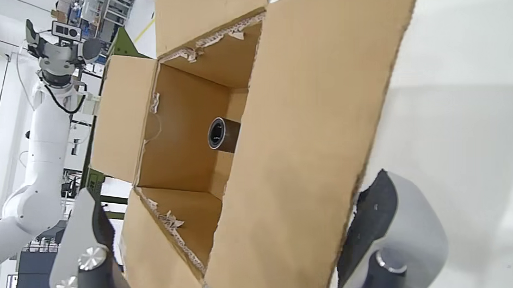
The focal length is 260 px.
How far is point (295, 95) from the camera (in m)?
0.15
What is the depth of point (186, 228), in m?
0.31
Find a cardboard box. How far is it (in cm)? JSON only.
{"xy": [254, 223], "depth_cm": 16.9}
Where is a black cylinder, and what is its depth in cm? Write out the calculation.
Position in the image: (223, 135)
Endpoints: (219, 150), (227, 119)
Span in pixels = sqrt((227 - 219)**2 + (150 - 119)**2) = 32 px
Real span ~ 4.7 cm
Depth = focal length * real span / span in pixels = 260 * 4.7 / 32 = 38.2 cm
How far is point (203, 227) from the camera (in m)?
0.33
